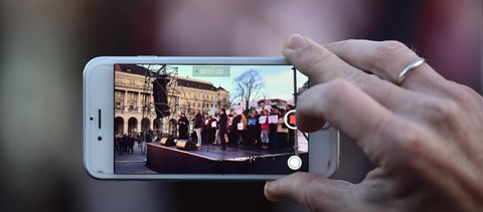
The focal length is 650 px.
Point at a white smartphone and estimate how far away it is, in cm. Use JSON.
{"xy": [198, 121], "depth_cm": 35.4}
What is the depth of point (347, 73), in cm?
26.3
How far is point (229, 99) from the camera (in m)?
0.354
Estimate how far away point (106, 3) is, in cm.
38.5
